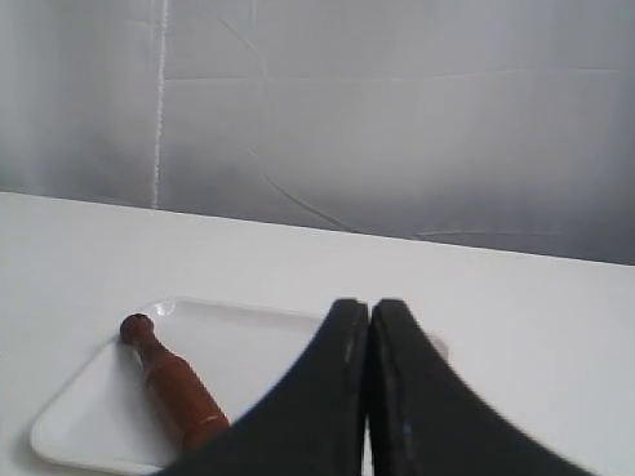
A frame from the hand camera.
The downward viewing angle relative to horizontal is 24°.
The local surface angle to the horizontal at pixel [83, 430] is 1°.
